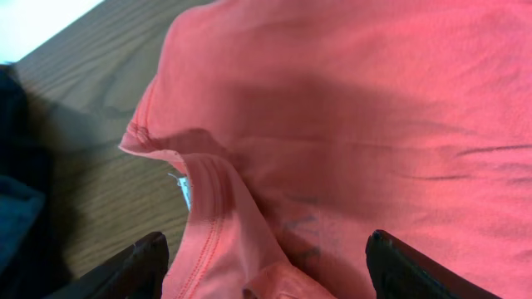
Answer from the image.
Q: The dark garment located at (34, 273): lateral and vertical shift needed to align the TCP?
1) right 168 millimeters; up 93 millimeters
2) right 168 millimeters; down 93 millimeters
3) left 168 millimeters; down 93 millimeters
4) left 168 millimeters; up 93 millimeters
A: 3) left 168 millimeters; down 93 millimeters
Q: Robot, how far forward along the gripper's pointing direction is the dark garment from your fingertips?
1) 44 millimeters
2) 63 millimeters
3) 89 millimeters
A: 2) 63 millimeters
